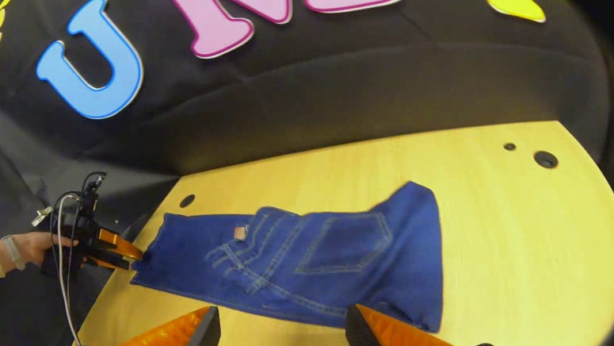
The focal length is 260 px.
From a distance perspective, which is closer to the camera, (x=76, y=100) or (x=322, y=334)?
(x=322, y=334)

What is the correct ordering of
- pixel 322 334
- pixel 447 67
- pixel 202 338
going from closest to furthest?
1. pixel 202 338
2. pixel 322 334
3. pixel 447 67

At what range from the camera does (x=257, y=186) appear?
566 mm

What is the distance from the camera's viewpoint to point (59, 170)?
487 mm

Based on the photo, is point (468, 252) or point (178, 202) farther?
point (178, 202)

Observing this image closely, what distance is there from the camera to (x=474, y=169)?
1.249ft

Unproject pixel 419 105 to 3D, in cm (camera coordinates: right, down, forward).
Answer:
(22.3, -15.3, 45.0)

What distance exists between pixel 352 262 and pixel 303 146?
34.6cm

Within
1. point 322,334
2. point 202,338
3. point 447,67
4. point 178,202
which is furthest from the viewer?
point 178,202

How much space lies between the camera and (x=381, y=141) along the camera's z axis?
1.749 ft

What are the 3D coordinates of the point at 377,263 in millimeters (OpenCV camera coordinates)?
(90, 122, 286)

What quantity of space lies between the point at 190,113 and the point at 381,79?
0.40 metres

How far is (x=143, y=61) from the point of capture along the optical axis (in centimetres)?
38.2

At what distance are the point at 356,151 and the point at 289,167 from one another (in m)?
0.16

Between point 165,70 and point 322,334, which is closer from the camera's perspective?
point 322,334

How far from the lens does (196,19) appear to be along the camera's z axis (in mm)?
329

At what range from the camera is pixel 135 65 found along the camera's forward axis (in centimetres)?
38.3

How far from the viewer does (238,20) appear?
0.34 m

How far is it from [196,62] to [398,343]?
51.4 cm

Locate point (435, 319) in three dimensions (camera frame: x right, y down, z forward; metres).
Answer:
(0.151, 0.176, 0.212)

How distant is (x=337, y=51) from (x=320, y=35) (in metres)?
0.04

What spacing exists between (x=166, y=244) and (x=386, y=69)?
63.2 cm

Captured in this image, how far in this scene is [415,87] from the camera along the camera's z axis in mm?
417
